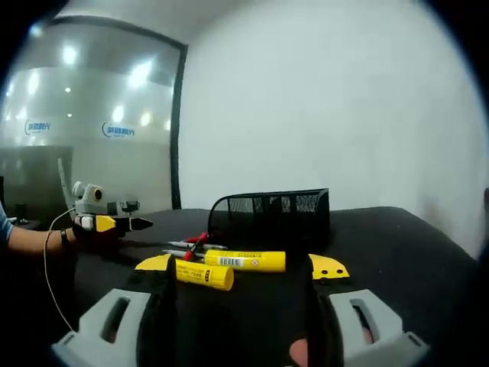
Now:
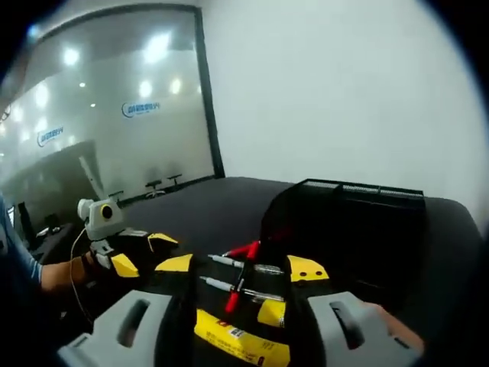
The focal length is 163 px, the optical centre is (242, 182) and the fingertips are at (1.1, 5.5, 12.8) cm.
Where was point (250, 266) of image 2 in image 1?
[201, 245]
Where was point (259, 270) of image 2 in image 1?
[207, 246]
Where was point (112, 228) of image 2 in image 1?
[98, 209]
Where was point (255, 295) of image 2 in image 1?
[204, 255]
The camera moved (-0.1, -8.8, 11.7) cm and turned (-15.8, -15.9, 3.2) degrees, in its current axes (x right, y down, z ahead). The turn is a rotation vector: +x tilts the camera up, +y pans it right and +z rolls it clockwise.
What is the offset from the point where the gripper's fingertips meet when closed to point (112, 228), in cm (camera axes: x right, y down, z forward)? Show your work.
Match in image 1: (98, 209)
Lens distortion: large, but it mostly cancels out here
Corrected for the turn = (98, 209) rotated by (15.8, 15.9, -3.2) degrees = (165, 168)
Parallax in y = 168 - 228 = -60 px
Pixels from centre = 168 - 182 = -14 px
Depth = (focal length * move down - pixels from centre * move ahead) / parallax = (163 * (-8.8) - (-14) * 11.7) / (-60) = (-1434.4 - (-163.8)) / (-60) = -1270.6 / (-60) = 21.2 cm
Right of the camera ~ -23.1 cm
Down from the camera ~ 8.2 cm
Offset = (right, down, depth) - fingertips = (-23.1, 8.2, 21.2) - (1.1, 5.5, 12.8) = (-24.2, 2.7, 8.4) cm
Would the fingertips close on that exact spot? no
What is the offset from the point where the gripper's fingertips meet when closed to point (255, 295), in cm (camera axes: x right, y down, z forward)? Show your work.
Match in image 1: (204, 255)
Lens distortion: too large to triangulate
Depth by eye ~ 16.4 cm
Right of the camera ~ 1.6 cm
Down from the camera ~ 13.8 cm
Offset = (right, down, depth) - fingertips = (1.6, 13.8, 16.4) - (1.1, 5.5, 12.8) = (0.5, 8.3, 3.6) cm
Would the fingertips close on that exact spot? no
